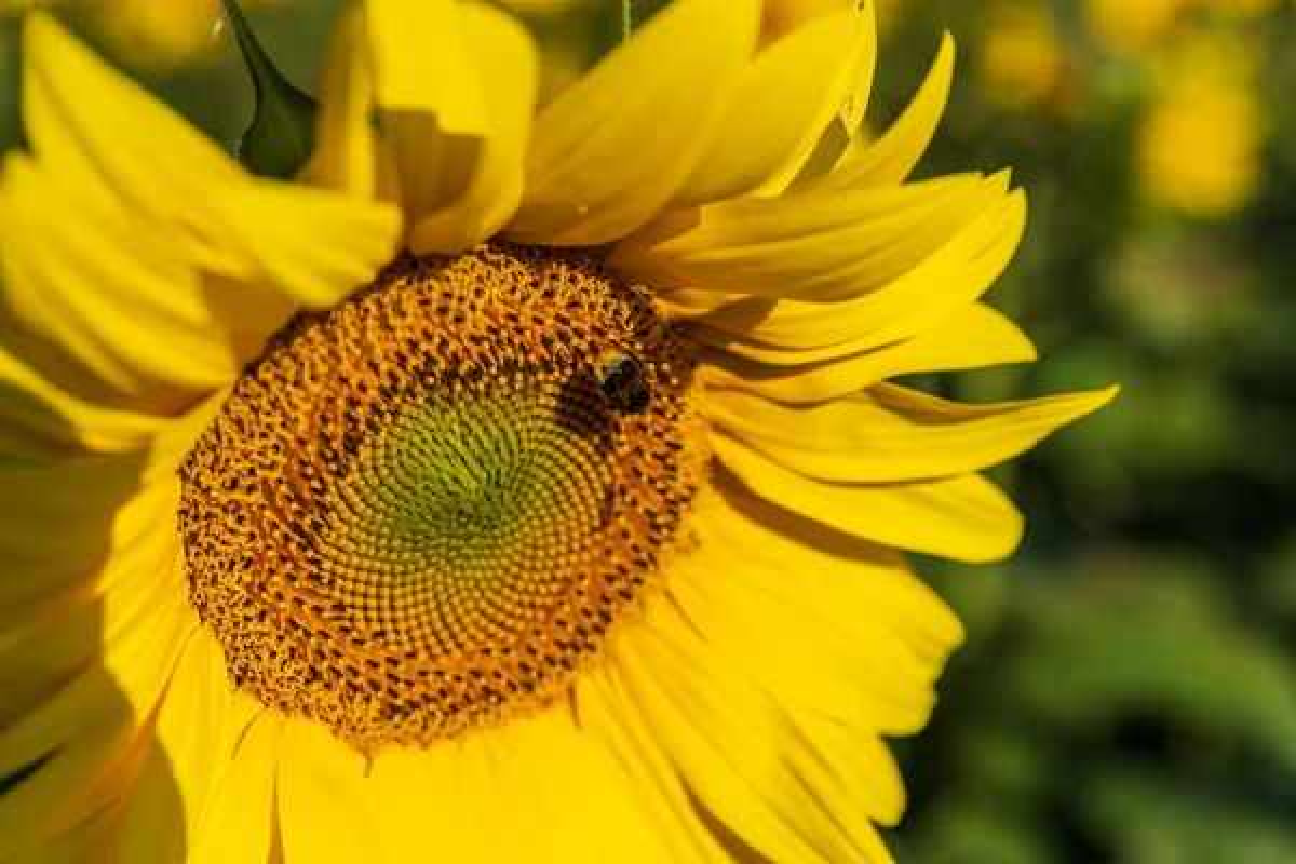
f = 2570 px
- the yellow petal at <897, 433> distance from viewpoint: 53.4 cm
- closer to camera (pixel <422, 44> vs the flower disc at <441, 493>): Pixel <422, 44>
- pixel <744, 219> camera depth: 47.5 cm
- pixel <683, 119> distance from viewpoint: 44.6 cm
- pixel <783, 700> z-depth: 55.1 cm
